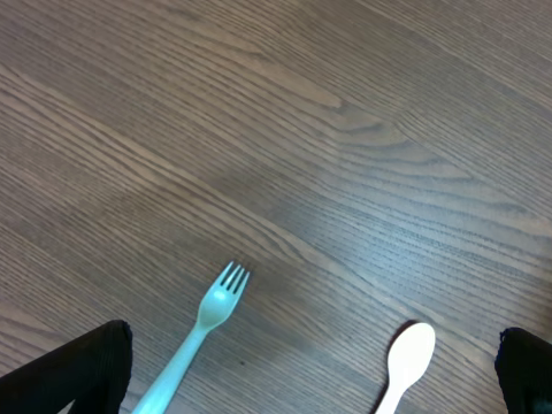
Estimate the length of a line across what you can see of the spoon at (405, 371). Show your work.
Physical span ≈ 2.9 cm
Endpoints: (387, 362), (419, 378)
Span in pixels = √((419 - 387)² + (378 - 362)²) = 36 px
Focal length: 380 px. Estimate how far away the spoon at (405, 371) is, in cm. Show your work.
Distance from the camera = focal length × physical span / span in pixels = 380 × 2.9 / 36 = 30.6 cm
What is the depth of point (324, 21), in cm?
33.3
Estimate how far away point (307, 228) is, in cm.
31.4
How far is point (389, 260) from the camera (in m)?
0.315
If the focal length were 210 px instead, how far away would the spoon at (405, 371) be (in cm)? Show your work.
Distance from the camera = focal length × physical span / span in pixels = 210 × 2.9 / 36 = 16.9 cm
